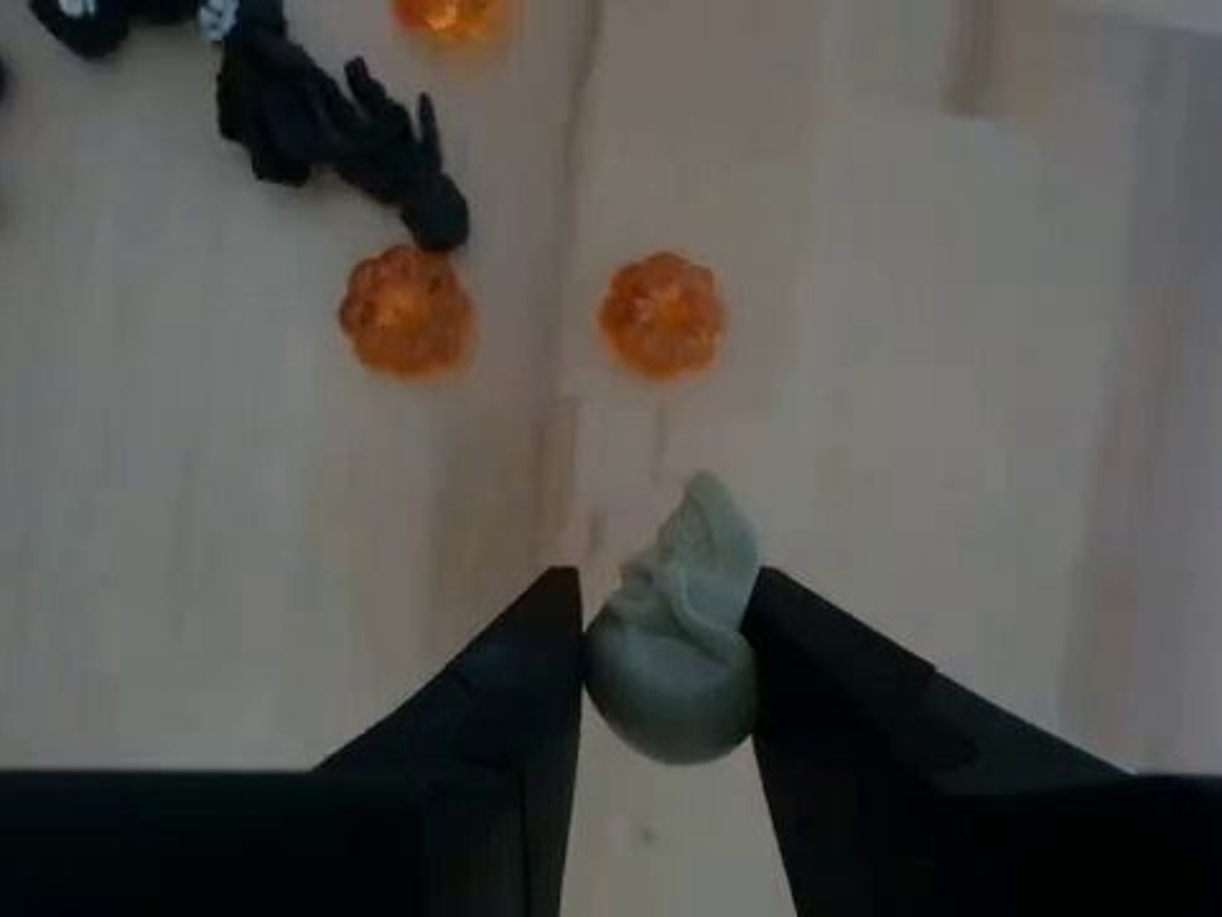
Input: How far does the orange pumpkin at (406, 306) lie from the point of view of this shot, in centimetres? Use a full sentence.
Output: From where the picture was taken, the orange pumpkin at (406, 306) is about 14.8 centimetres away.
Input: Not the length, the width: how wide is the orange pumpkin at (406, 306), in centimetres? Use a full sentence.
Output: The physical width of the orange pumpkin at (406, 306) comes out to 2.2 centimetres.
